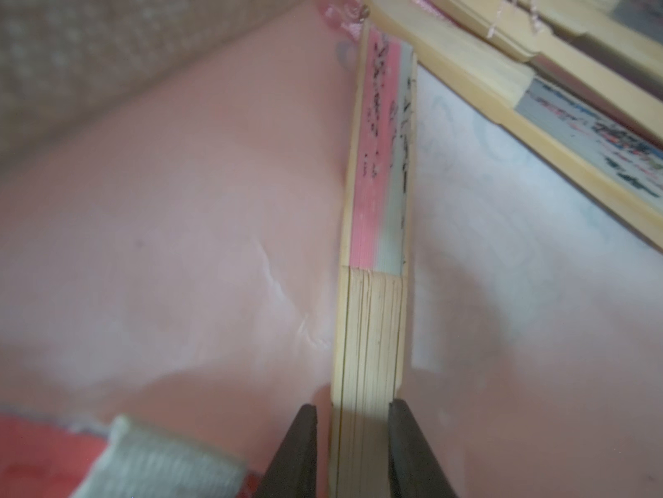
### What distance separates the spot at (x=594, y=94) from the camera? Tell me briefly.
Approximately 13.5 cm.

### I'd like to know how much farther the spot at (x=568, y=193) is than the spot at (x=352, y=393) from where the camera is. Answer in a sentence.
My estimate is 4.2 cm.

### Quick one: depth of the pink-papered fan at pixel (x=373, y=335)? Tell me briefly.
10.0 cm or so.

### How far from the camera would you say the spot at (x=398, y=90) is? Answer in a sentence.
The depth is 13.2 cm.

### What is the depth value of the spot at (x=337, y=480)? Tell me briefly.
Roughly 8.7 cm.

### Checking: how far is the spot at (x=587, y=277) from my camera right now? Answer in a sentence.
It's about 12.6 cm away.

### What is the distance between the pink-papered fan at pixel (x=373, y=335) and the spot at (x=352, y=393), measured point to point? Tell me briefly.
Roughly 1.9 cm.

